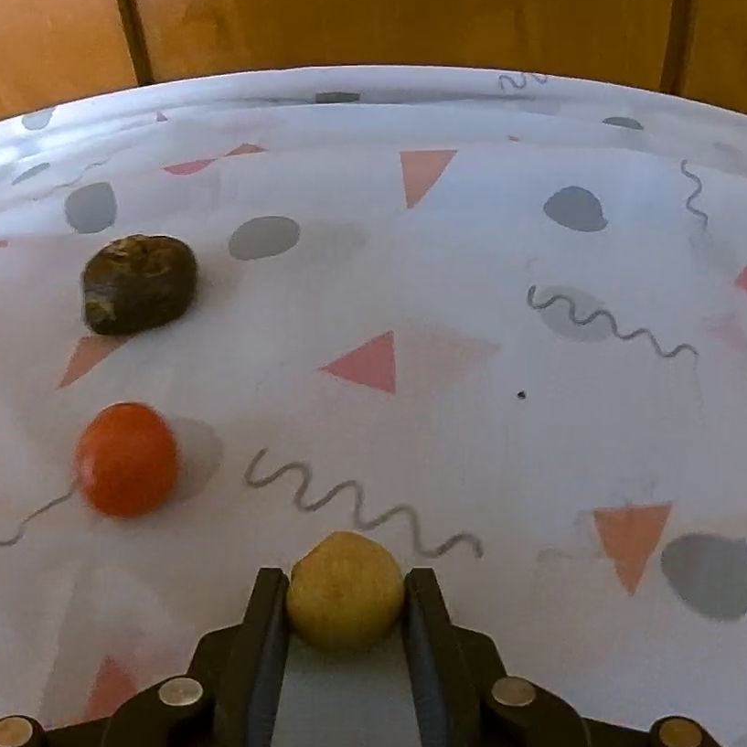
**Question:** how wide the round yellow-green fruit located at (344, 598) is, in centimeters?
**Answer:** 2.5 cm

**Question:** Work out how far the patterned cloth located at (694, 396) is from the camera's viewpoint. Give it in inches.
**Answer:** 6.3 in

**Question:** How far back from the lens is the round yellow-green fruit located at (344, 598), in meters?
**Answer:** 0.105 m

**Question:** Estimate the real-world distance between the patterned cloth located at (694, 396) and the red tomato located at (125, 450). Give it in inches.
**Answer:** 6.9 in

